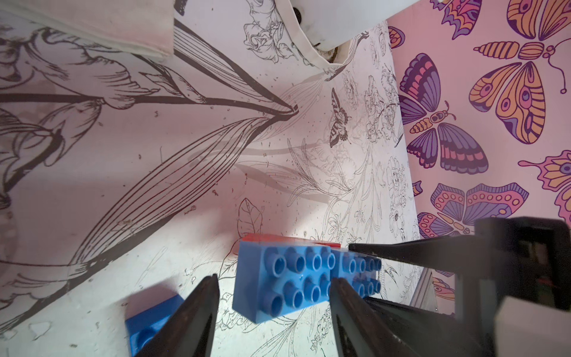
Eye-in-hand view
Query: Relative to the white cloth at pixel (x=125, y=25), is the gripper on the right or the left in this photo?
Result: right
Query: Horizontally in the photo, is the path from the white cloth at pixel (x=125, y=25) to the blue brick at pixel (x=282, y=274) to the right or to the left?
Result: right
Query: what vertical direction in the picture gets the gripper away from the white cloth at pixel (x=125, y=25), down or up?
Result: down
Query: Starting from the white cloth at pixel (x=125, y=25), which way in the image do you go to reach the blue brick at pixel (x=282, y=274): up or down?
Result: down
